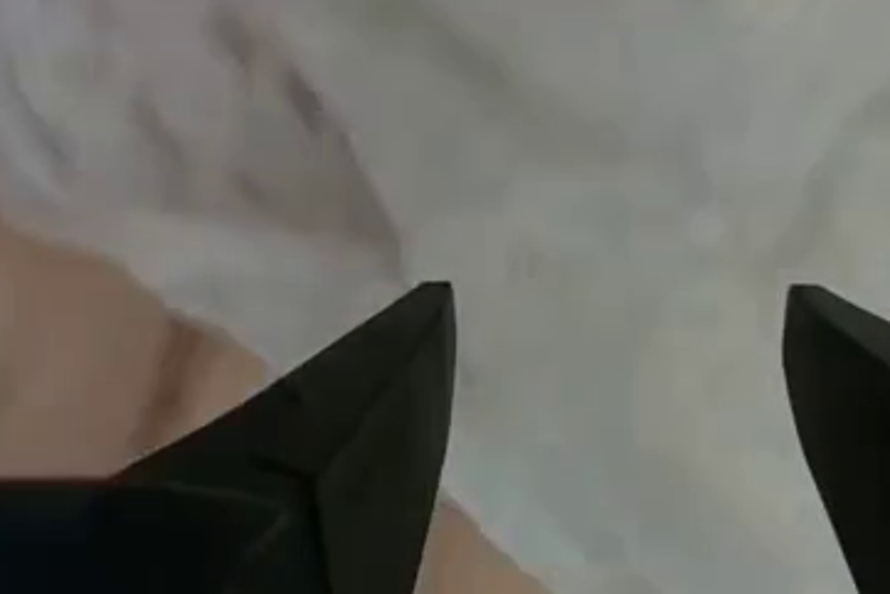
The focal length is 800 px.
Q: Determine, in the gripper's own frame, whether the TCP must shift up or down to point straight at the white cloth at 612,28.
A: up
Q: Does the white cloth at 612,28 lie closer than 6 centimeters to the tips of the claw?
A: no
